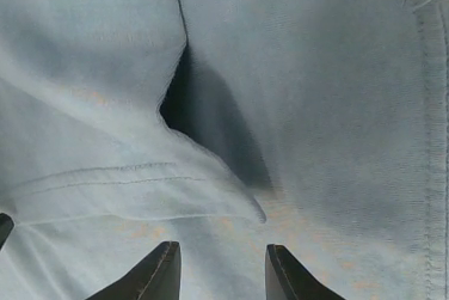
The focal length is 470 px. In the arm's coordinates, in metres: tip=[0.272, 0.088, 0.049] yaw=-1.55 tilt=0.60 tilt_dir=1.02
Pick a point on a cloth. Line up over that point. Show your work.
Cloth: at (222, 81)
Spot straight below the gripper: (260, 207)
Gap right in the picture ≈ -0.018 m
Gap up in the picture ≈ 0.042 m
Picture right, in the arm's axes = (cos(yaw), sin(yaw)) = (cos(-1.55), sin(-1.55)) = (0.021, -1.000)
Picture up, in the arm's axes = (-sin(yaw), cos(yaw)) = (1.000, 0.021)
Move = gap right × picture right + gap up × picture up = -0.018 × (0.021, -1.000) + 0.042 × (1.000, 0.021) = (0.042, 0.019) m
Target = tip + move = (0.272, 0.088) + (0.042, 0.019) = (0.314, 0.107) m
Length of the move = √(0.042² + 0.019²) = 0.046 m
Lined up before the move (within 0.02 m)? 0.046 ≥ 0.02, so no
